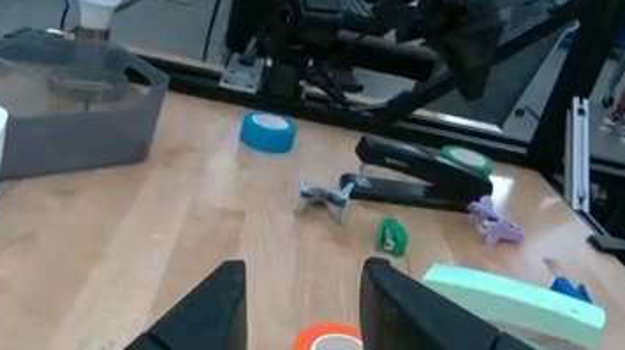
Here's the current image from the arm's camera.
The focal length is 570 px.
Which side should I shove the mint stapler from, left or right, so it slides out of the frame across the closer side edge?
Left

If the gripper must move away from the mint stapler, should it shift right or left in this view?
Left

